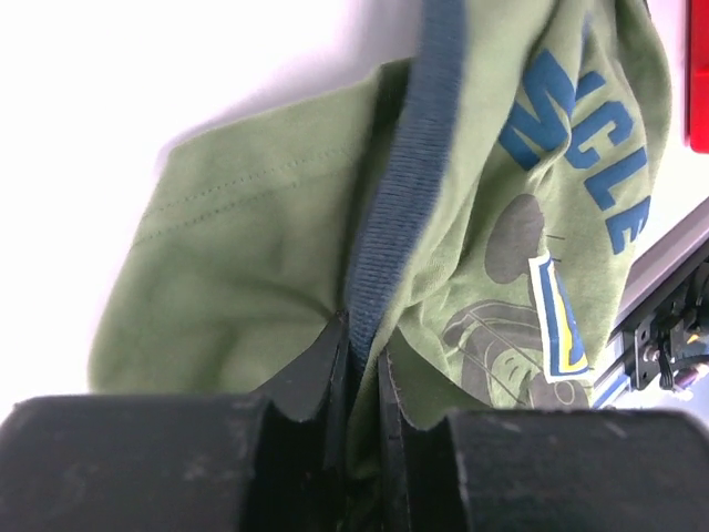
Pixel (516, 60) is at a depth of 146 mm.
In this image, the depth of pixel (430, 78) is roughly 133 mm.
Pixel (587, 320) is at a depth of 187 mm.
